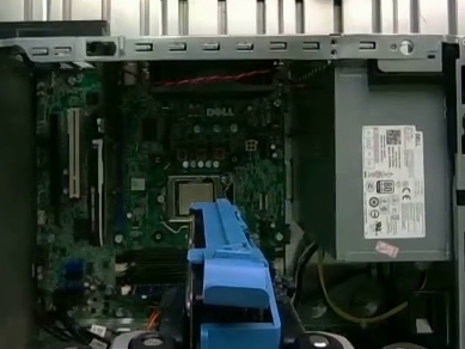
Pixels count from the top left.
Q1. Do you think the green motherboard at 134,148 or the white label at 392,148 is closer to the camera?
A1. white label

